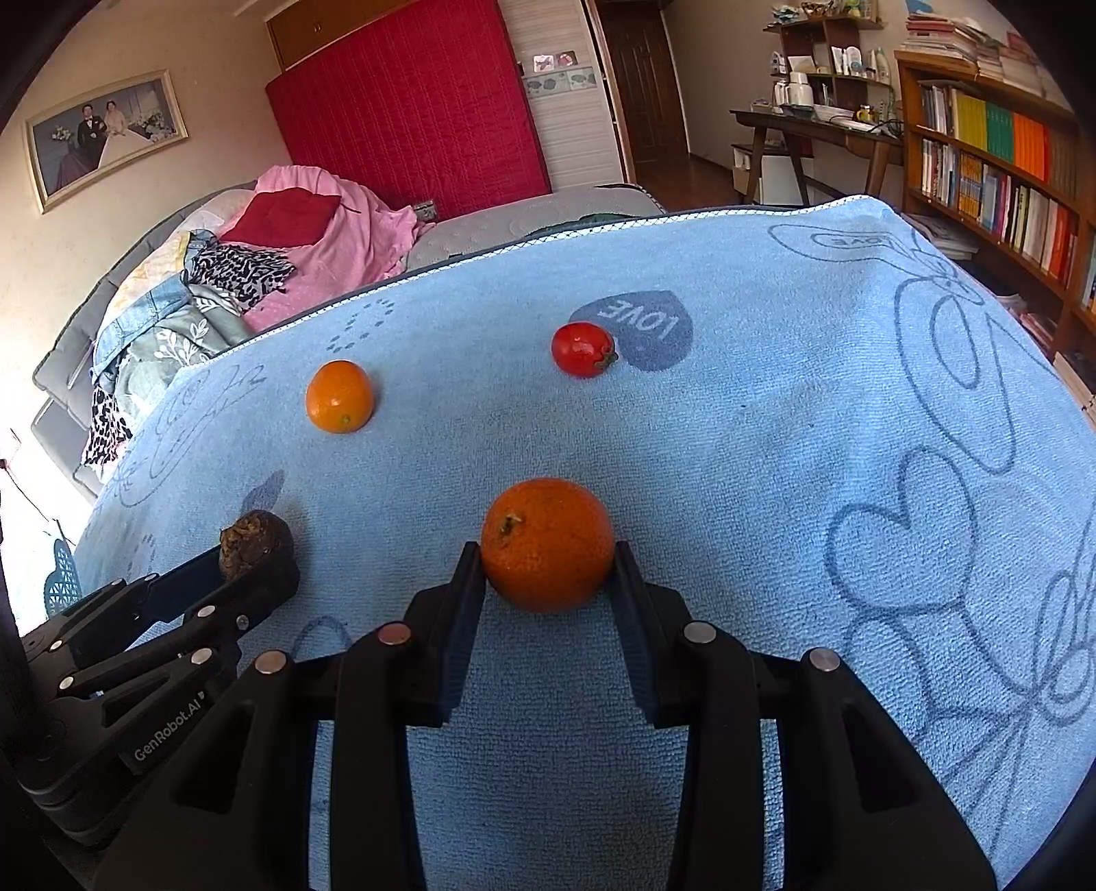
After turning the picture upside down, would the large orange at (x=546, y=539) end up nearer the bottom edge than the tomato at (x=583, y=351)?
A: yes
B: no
B
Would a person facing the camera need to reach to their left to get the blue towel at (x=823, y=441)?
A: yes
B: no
A
